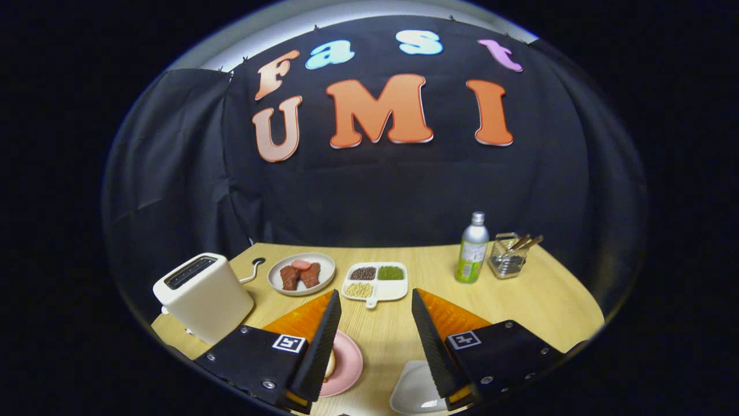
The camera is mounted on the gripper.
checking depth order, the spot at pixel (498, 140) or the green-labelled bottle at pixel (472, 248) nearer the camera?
The green-labelled bottle at pixel (472, 248).
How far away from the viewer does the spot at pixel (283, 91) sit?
59.9 centimetres.
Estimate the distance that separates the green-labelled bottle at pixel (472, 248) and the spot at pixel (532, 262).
26.5 centimetres.
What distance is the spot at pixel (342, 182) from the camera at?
70.8 centimetres.
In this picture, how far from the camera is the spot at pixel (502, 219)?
62.0 centimetres.
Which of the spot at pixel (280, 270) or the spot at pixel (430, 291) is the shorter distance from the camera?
The spot at pixel (430, 291).
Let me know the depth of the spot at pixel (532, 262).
39.7 centimetres.
